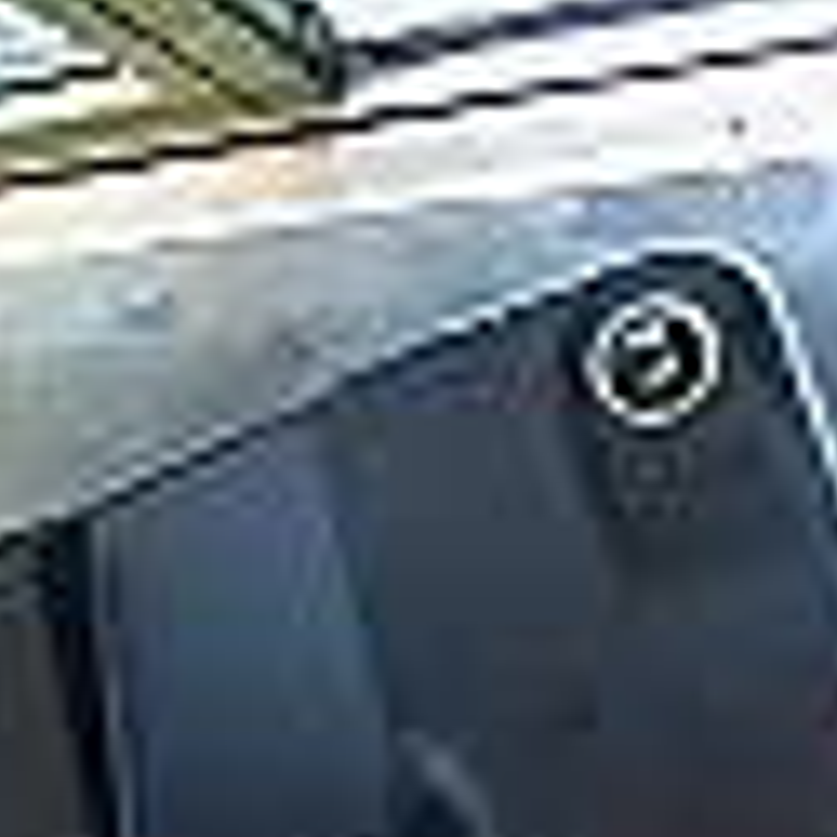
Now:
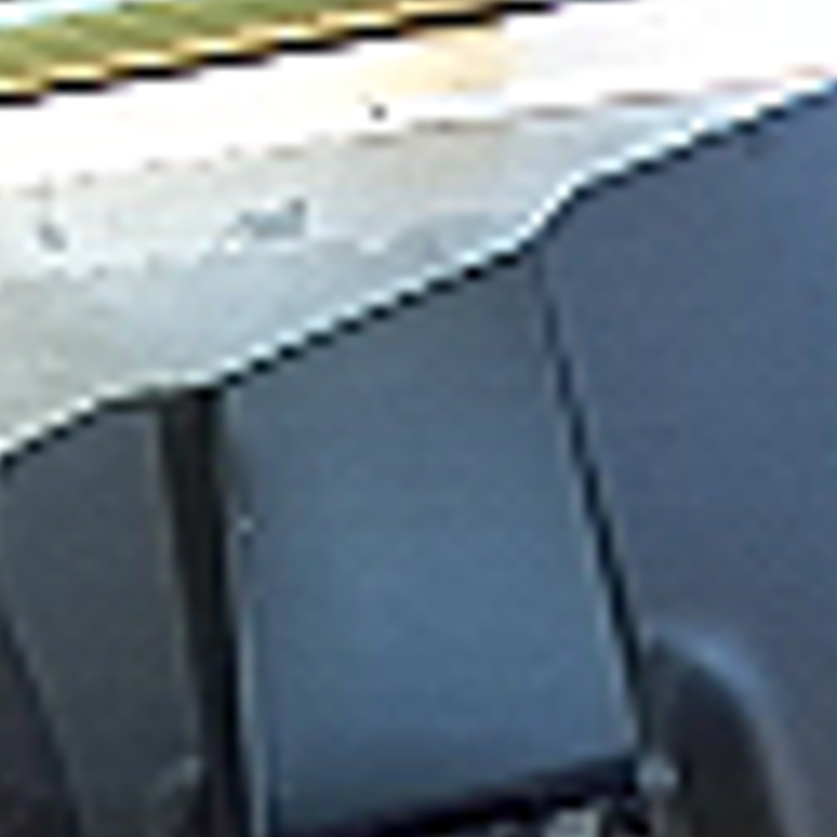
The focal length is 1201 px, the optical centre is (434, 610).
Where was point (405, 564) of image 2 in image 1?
[234, 675]
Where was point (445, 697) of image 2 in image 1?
[266, 787]
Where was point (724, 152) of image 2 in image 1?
[444, 356]
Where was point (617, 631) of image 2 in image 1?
[387, 733]
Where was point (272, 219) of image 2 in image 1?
[149, 311]
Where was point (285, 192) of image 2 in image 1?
[159, 286]
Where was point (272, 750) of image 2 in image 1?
[141, 828]
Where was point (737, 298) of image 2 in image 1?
[457, 478]
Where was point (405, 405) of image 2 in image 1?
[231, 538]
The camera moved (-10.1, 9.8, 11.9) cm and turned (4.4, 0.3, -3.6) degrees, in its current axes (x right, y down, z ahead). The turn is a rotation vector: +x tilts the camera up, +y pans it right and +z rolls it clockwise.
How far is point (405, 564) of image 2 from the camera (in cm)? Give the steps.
Same point in image 1: (234, 675)
Lens distortion: small
With the camera's turn undone = (234, 675) rotated by (-4.4, -0.3, 3.6) degrees = (220, 755)
Shift in y = 755 − 564 = 191 px
Pixels from centre = 755 − 610 = 145 px
Depth = (focal length × move down − pixels from centre × move ahead) ÷ shift = (1201 × 9.8 − 145 × 11.9) ÷ 191 = (11769.8 − 1725.5) ÷ 191 = 10044.3 ÷ 191 = 52.6 cm
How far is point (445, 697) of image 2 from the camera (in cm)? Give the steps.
Same point in image 1: (266, 787)
Lens distortion: small
With the camera's turn undone = (266, 787) rotated by (-4.4, -0.3, 3.6) degrees = (243, 871)
Shift in x = 243 − 445 = -202 px
Pixels from centre = 243 − 434 = -191 px
Depth = (focal length × move right − pixels from centre × move ahead) ÷ shift = (1201 × (-10.1) − (-191) × 11.9) ÷ (-202) = (-12130.1 − (-2272.9)) ÷ (-202) = -9857.2 ÷ (-202) = 48.8 cm
